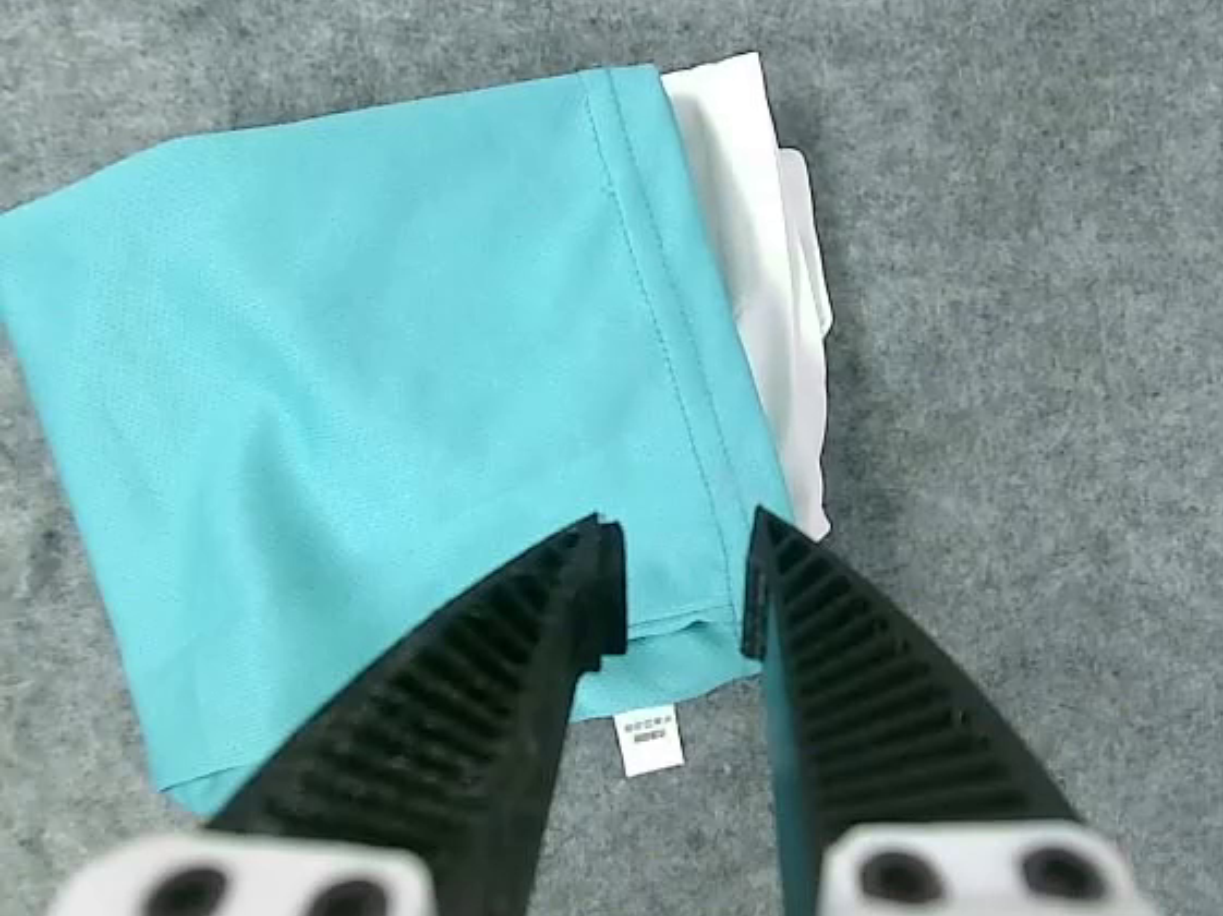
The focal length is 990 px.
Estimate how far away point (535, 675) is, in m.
0.104
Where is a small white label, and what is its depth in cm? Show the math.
Location: (650, 736)
Endpoints: (643, 709), (655, 771)
Size in the image = √((655 - 643)² + (771 - 709)²) = 63 px
Real size ≈ 1.3 cm
Distance = focal length × real size / size in the image = 990 × 1.3 / 63 = 20.4 cm
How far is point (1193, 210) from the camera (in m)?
0.291
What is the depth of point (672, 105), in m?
0.228
